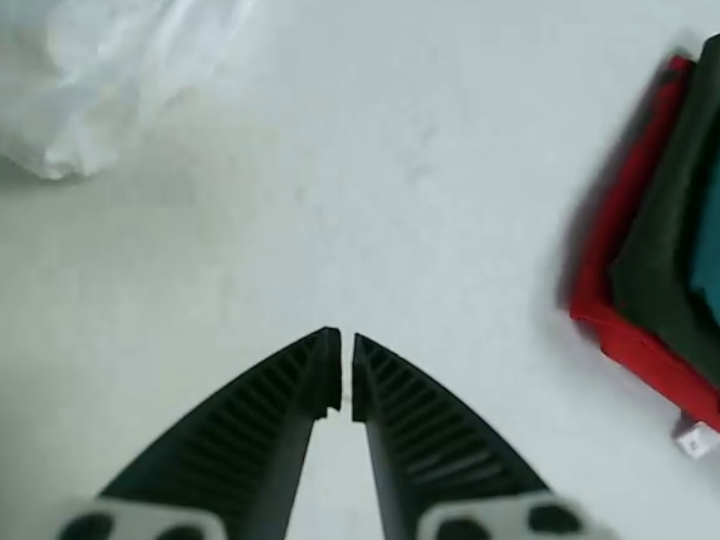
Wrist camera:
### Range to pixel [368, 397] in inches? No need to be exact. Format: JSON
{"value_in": 4}

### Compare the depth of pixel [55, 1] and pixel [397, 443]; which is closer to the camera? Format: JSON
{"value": "pixel [397, 443]"}

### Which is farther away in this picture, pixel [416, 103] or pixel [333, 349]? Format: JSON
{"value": "pixel [416, 103]"}

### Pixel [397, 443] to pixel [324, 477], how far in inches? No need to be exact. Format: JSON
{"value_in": 5}

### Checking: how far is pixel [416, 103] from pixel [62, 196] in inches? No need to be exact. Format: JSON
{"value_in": 6}

